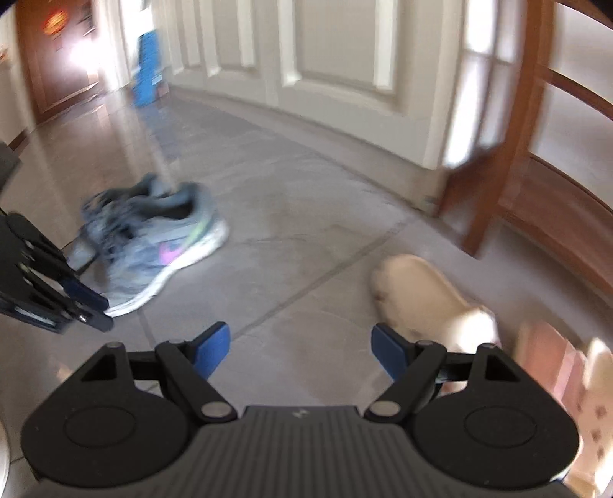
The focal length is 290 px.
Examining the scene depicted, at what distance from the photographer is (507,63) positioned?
29.8 cm

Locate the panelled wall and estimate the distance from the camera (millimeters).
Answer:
[325, 57], 411 millimeters

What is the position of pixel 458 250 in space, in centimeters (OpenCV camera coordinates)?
(22.5, -1.2, 38.2)

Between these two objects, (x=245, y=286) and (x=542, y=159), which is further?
(x=542, y=159)

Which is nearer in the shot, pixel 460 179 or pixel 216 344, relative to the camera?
pixel 216 344

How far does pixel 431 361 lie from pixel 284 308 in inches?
9.89

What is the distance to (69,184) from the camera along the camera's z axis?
1.904 ft

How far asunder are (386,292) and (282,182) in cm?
29.8

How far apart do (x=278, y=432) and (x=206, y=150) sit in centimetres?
69.0

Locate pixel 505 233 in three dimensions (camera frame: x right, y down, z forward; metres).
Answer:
(0.347, -0.044, 0.411)

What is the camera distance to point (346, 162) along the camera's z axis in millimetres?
536

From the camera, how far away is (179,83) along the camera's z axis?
0.986 metres

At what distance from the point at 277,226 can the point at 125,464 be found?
394 mm

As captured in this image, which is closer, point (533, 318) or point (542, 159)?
point (533, 318)

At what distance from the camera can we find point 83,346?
27.4 cm

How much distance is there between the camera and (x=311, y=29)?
39.1 centimetres

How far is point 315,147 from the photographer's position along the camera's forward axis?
58.3 centimetres

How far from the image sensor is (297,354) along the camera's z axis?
0.916ft
